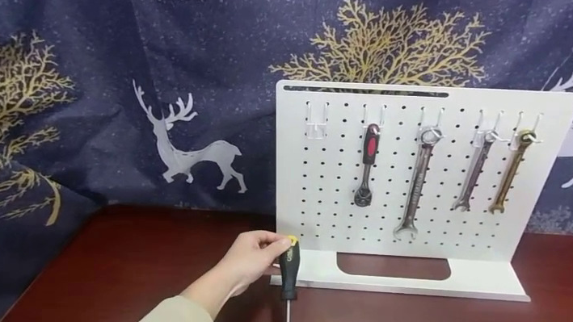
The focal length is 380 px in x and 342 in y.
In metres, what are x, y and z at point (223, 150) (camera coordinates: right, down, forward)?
(-0.103, -0.020, 0.626)

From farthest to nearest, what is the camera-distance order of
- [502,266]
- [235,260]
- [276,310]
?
1. [502,266]
2. [276,310]
3. [235,260]

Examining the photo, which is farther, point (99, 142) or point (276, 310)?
point (99, 142)

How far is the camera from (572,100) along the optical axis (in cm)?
47.8

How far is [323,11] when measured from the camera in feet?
1.459

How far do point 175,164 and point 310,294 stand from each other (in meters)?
0.313

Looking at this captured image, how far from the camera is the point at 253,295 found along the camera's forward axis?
580mm

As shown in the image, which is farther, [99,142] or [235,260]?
[99,142]

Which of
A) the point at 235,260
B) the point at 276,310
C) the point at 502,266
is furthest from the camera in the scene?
the point at 502,266

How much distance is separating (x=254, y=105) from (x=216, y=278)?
25.4 cm

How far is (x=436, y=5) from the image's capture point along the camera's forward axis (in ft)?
1.541

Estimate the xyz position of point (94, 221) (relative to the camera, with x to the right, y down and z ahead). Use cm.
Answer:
(-36.5, 12.8, 74.0)

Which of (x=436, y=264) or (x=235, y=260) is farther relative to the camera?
(x=436, y=264)

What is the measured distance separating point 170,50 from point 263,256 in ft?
1.049

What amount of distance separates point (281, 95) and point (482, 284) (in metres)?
0.455

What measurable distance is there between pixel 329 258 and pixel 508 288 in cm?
28.4

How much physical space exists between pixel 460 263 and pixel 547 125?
28.5cm

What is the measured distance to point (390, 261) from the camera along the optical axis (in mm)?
648

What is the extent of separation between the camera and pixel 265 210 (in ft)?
2.349

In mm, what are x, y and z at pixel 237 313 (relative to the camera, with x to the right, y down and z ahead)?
(-71, 247, 553)

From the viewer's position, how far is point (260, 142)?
0.599m

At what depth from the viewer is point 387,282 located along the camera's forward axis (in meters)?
0.584

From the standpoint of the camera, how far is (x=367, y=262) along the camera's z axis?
25.86 inches
